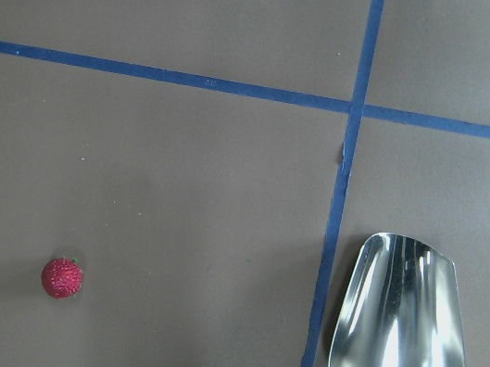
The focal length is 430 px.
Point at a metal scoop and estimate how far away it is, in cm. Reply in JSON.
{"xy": [397, 323], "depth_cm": 33.0}
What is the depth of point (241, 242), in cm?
35.2
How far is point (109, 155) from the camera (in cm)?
35.9
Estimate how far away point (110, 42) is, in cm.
36.0
